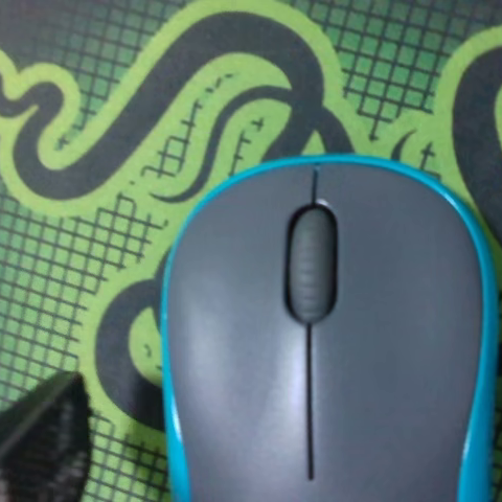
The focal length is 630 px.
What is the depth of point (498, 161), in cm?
12.2
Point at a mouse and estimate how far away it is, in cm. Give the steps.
Position in the image: (331, 316)
Opposite edges: (161, 328), (498, 328)
Apparent span = 498 − 161 = 337 px
Physical span ≈ 5.7 cm
Depth = focal length × physical span ÷ apparent span = 630 × 5.7 ÷ 337 = 10.7 cm
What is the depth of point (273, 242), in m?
0.107
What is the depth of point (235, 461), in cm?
10.2
